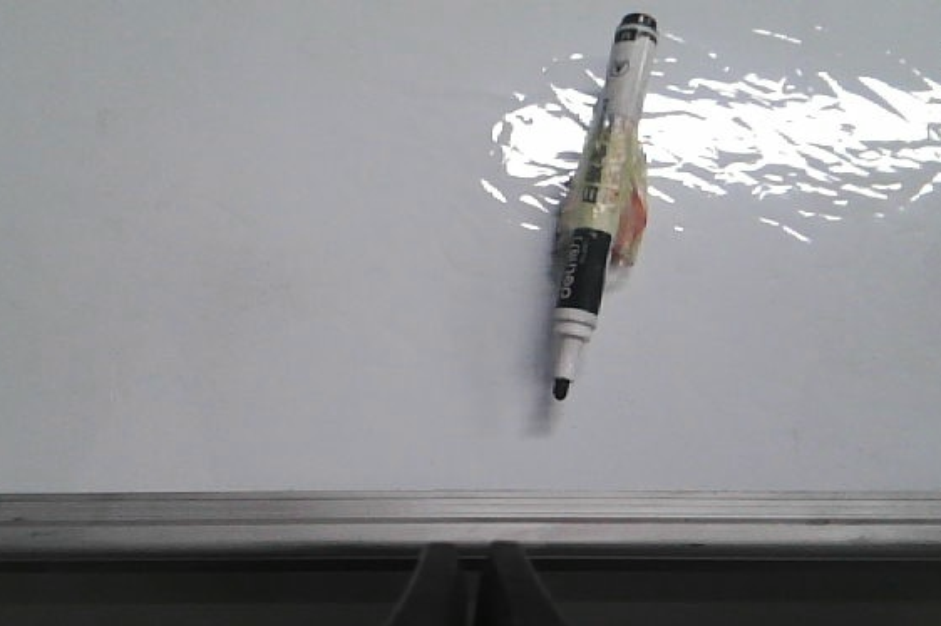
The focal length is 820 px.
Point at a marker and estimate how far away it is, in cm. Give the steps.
Location: (601, 218)
Edge pixels: (552, 389), (656, 37)
Size in pixels = √((656 - 552)² + (389 - 37)²) = 367 px
Physical size ≈ 12.8 cm
Distance = focal length × physical size / size in pixels = 820 × 12.8 / 367 = 28.6 cm
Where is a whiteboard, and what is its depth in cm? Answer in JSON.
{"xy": [245, 233], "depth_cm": 29.3}
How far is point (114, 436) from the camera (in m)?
0.275
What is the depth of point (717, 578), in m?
0.287
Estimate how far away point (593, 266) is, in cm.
27.0
